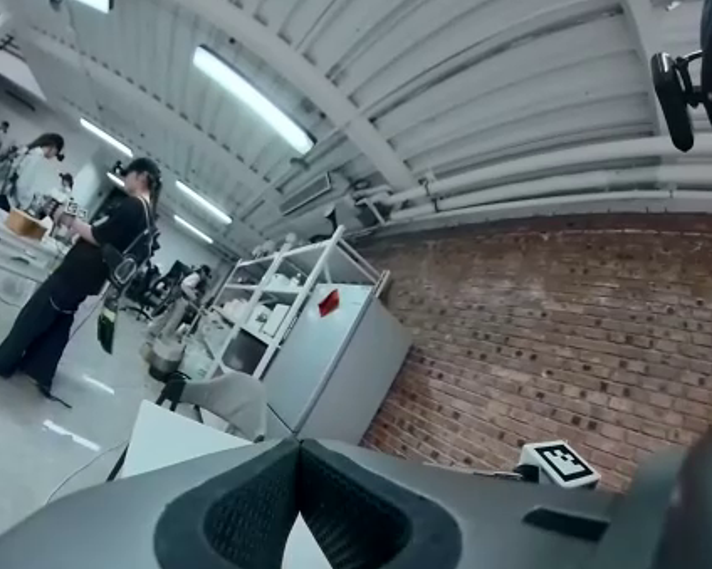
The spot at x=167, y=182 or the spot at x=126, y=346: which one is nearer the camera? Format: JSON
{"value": "spot at x=126, y=346"}
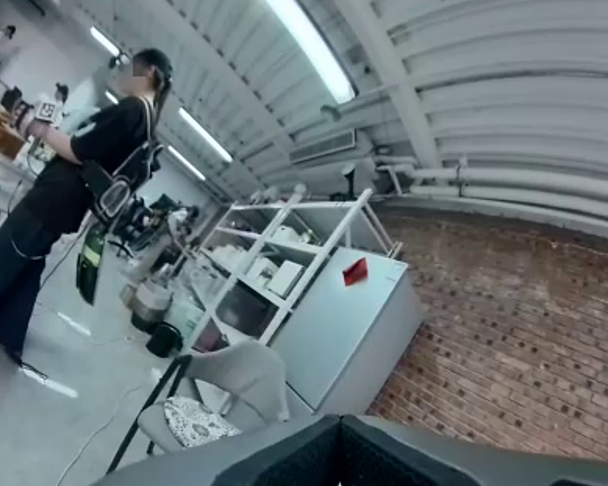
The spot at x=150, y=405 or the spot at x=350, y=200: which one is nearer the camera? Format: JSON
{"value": "spot at x=150, y=405"}
